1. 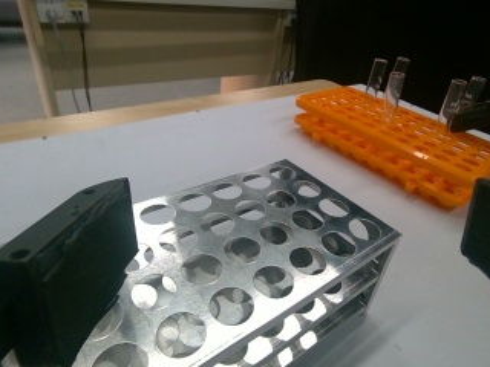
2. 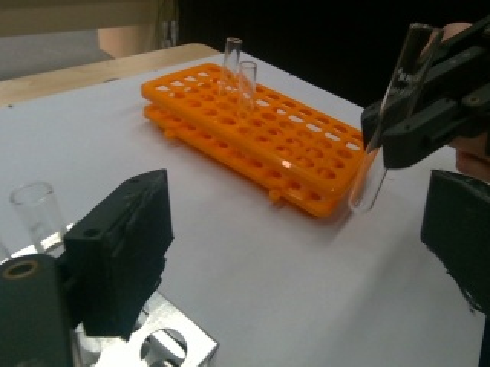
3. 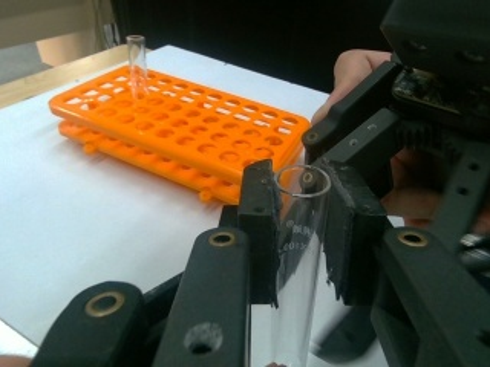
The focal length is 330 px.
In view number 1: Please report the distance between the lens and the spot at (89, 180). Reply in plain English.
Approximately 33.1 cm.
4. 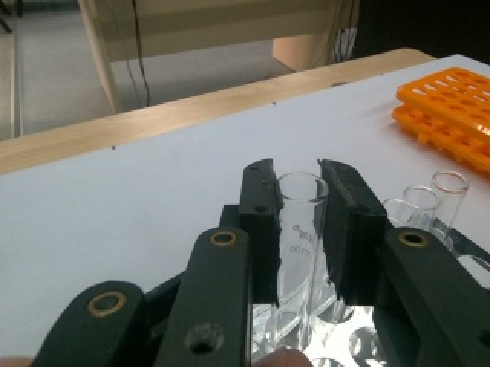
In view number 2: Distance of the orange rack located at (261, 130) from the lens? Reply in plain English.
Depth: 33.2 cm.
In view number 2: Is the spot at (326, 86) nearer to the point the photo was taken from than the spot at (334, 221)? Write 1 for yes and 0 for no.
0
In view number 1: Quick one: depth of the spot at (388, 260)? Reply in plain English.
Estimated at 19.8 cm.
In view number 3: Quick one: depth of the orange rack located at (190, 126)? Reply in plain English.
The depth is 32.1 cm.
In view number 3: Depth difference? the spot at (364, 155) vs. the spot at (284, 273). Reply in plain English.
About 3.5 cm further away.
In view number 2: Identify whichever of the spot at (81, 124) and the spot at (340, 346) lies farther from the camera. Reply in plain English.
The spot at (81, 124), I'd say.
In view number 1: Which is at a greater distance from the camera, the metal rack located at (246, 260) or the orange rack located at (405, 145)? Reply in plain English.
The orange rack is further away.
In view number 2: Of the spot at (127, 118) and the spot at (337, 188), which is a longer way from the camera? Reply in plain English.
The farther one is the spot at (127, 118).
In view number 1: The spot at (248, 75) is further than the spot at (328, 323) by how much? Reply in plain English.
Approximately 181.9 cm.
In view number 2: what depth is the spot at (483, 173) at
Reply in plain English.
Roughly 22.0 cm.
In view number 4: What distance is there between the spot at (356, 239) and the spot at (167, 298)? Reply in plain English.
It comes to 4.5 cm.
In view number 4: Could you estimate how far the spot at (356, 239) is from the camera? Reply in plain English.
About 7.9 cm from the camera.
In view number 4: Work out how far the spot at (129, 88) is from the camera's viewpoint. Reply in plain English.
Looks like 163.6 cm.
